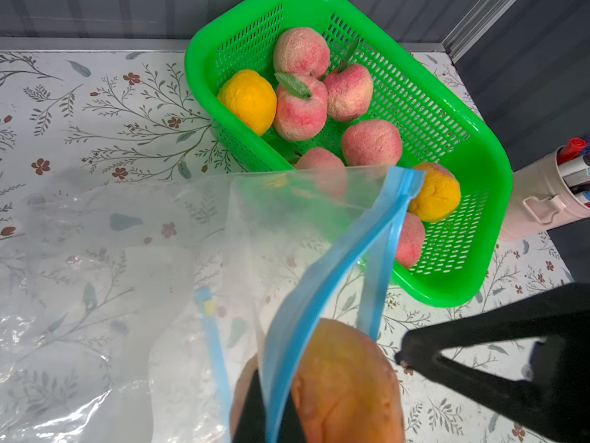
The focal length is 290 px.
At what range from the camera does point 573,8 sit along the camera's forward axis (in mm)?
508

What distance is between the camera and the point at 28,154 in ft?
0.92

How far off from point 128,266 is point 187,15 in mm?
316

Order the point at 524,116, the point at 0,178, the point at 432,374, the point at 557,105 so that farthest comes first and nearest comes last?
1. the point at 524,116
2. the point at 557,105
3. the point at 0,178
4. the point at 432,374

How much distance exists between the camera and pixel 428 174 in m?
0.37

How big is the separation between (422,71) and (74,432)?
51.9cm

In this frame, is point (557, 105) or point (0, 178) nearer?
point (0, 178)

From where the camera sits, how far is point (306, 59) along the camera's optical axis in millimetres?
369

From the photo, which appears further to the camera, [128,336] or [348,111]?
[348,111]

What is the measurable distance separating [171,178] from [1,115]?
0.18 m

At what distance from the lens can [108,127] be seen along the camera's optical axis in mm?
319

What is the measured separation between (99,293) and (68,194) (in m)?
0.10

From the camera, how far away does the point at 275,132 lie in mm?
378

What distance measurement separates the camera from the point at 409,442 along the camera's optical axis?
0.33 meters

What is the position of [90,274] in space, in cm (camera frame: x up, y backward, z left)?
(-4.8, -26.7, 19.8)

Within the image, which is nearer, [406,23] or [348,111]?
[348,111]

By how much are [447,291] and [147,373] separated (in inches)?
11.60

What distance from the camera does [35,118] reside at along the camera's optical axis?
11.51 inches

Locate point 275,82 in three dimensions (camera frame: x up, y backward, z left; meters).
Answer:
(0.183, -0.408, 0.030)

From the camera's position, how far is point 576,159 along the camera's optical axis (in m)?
0.39

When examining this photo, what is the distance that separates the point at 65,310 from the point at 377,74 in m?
0.45

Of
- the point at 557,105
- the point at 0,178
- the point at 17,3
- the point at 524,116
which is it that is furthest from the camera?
the point at 524,116

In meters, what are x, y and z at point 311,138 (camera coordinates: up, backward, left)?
(0.096, -0.362, -0.019)
